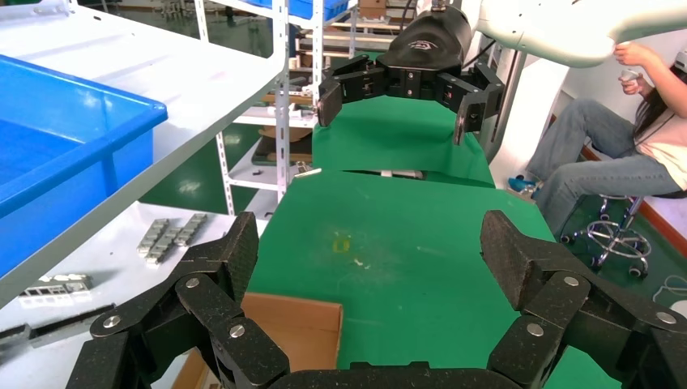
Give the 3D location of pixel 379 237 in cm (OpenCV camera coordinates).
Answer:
(7.3, 7.9, 73.2)

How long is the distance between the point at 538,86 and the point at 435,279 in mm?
1386

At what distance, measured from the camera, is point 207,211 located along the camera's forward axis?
2.02 meters

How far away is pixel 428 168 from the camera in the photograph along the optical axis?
1477 millimetres

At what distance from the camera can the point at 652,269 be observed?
201.1 centimetres

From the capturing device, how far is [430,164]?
4.828 ft

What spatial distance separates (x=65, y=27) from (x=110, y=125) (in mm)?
515

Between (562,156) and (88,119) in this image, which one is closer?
(88,119)

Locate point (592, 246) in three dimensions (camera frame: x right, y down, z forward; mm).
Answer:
(1490, 288, 2098)

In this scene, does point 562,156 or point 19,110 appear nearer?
point 19,110

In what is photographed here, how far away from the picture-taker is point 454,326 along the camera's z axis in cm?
55.6

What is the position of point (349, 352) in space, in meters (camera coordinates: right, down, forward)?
(0.007, 0.220, 0.504)

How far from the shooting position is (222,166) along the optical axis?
1719 mm

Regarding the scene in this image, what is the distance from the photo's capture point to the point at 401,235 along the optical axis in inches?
29.20

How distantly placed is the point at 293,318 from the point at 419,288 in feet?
0.75

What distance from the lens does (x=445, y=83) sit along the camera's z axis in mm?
297

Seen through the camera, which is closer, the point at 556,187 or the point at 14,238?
the point at 14,238

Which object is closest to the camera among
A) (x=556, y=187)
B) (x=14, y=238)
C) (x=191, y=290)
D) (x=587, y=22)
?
(x=191, y=290)

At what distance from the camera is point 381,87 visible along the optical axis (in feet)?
1.08

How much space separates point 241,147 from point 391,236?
2.15 metres

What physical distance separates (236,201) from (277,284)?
61.85 inches

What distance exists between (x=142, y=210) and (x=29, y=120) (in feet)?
1.98

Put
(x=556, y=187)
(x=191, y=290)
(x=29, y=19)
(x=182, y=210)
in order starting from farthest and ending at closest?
1. (x=556, y=187)
2. (x=182, y=210)
3. (x=29, y=19)
4. (x=191, y=290)
